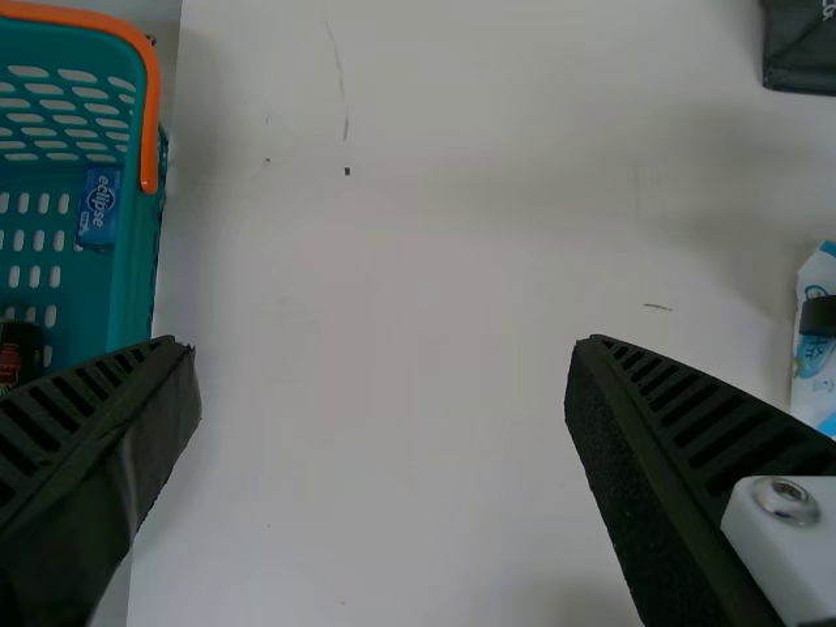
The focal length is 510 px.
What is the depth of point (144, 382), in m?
0.092
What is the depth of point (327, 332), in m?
0.359
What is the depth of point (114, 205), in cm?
46.6
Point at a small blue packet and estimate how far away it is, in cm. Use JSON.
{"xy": [98, 207], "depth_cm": 46.5}
